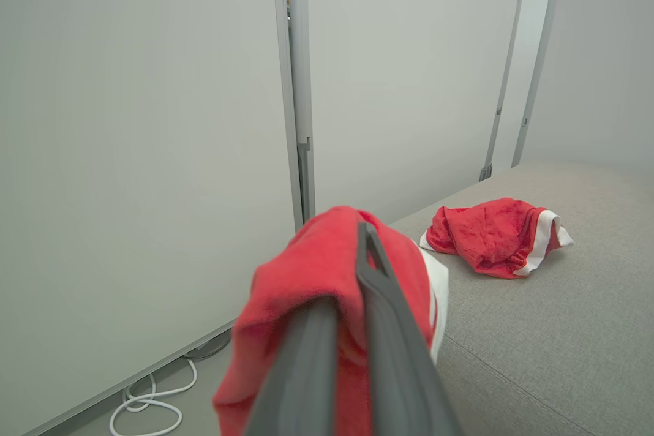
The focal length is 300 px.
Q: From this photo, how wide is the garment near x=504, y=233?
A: 5.0 in
